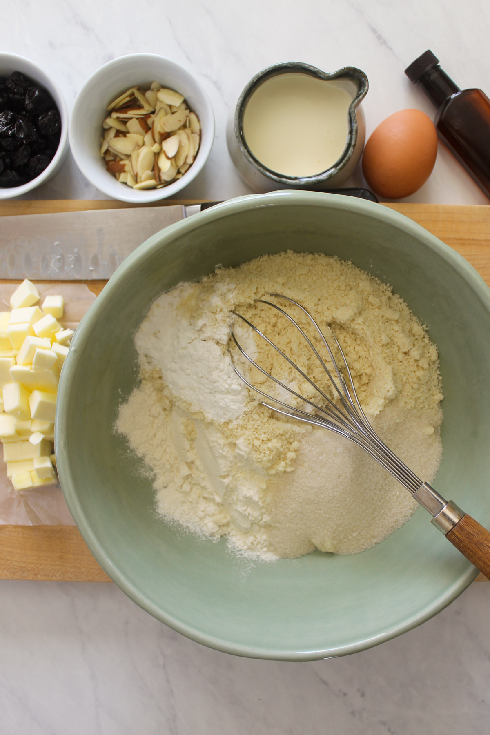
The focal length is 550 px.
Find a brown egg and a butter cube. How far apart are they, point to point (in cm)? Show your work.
Brown egg: pixel (400, 154), depth ≈ 33.0 cm
Butter cube: pixel (35, 378), depth ≈ 33.2 cm
Difference across the image ≈ 25.6 cm
Depth difference = 33.2 - 33.0 = 0.2 cm
Straight-line distance = √(difference across the image² + depth difference²) = √(25.6² + 0.2²) = 25.6 cm
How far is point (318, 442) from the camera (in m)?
0.322
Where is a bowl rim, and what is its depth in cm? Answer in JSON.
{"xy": [89, 326], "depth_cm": 27.9}
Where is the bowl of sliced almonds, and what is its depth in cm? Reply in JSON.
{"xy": [142, 128], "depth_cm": 34.7}
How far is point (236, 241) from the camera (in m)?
0.317
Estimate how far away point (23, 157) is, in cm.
33.3
